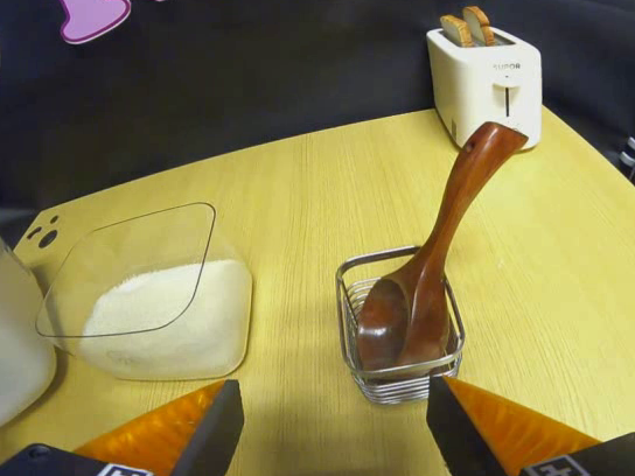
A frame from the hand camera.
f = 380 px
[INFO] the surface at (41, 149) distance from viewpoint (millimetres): 539
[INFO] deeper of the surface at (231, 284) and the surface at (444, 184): surface at (444, 184)
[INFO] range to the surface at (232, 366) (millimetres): 327
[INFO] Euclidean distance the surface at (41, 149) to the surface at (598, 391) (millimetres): 864
